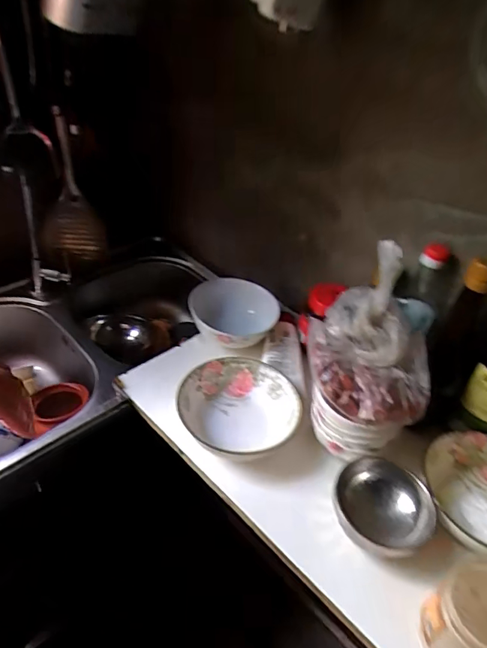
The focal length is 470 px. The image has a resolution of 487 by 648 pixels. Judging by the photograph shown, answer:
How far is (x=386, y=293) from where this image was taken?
0.546 m

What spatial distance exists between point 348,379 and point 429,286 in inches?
8.74

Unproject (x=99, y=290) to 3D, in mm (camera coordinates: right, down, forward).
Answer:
(-311, -72, 1004)

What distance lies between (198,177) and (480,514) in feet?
2.515

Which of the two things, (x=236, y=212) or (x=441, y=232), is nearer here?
(x=441, y=232)

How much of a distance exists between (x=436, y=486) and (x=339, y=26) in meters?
0.614

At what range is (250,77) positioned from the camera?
60.8 cm

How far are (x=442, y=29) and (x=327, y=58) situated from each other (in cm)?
14.9

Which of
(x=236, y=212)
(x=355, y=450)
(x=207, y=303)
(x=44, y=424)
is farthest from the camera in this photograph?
(x=236, y=212)

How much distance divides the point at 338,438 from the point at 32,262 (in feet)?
2.011

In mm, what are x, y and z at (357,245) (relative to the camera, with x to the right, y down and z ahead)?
(176, -121, 715)

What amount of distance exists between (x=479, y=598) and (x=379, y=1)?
707 mm

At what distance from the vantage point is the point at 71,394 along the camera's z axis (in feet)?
2.615

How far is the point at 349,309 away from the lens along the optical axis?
0.574 meters

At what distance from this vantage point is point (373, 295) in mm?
557

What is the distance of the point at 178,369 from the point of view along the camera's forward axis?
2.381ft

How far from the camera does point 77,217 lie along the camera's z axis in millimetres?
911

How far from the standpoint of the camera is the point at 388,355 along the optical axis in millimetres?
546

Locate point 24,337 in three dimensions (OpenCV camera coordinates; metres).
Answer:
(-0.421, 0.026, 0.896)

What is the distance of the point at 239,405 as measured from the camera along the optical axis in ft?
2.214

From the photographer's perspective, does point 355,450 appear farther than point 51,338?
No

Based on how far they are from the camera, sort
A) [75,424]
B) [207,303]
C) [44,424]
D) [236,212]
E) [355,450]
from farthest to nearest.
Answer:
[236,212], [207,303], [44,424], [75,424], [355,450]

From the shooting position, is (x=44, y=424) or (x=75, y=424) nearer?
(x=75, y=424)
